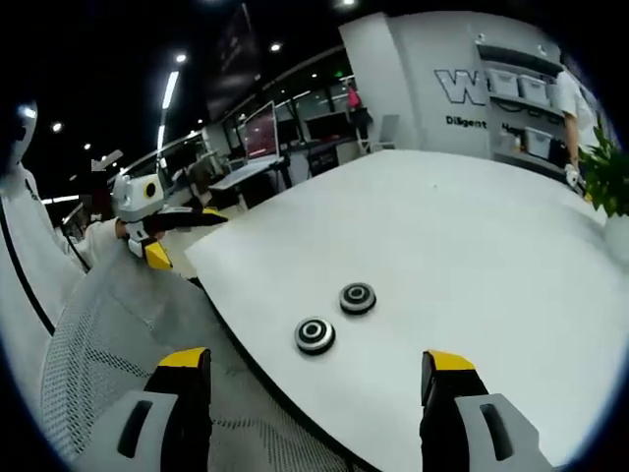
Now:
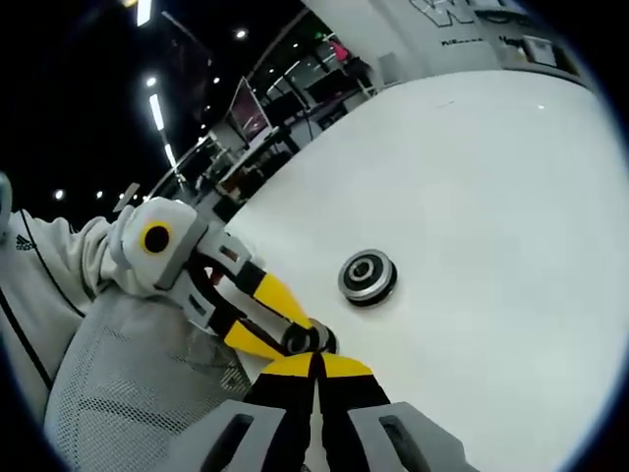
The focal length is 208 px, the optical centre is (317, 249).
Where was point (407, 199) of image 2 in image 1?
[385, 255]
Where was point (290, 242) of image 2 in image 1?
[290, 264]
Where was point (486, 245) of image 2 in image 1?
[431, 292]
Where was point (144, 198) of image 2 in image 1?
[122, 169]
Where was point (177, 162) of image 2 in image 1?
[163, 146]
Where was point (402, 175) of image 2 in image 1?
[383, 238]
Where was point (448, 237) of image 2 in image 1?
[408, 284]
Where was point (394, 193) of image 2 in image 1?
[376, 249]
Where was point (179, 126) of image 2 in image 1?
[182, 112]
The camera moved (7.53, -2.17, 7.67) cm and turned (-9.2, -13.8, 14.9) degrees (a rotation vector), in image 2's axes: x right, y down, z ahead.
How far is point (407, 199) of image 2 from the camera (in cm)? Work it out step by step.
Same point in image 1: (385, 255)
Lens distortion: too large to triangulate
Estimated depth ≈ 19.6 cm
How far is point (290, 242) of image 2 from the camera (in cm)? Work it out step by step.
Same point in image 1: (290, 264)
Lens distortion: small
With the camera's turn undone = (290, 264) rotated by (9.2, 13.8, -14.9) degrees = (340, 231)
Disparity in x = 340 − 290 = 50 px
Pixels from centre = 340 − 317 = 23 px
Depth = (focal length × move right − pixels from centre × move ahead) ÷ disparity = (208 × 7.53 − 23 × 7.67) ÷ 50 = (1566.24 − 176.41) ÷ 50 = 1389.83 ÷ 50 = 27.8 cm
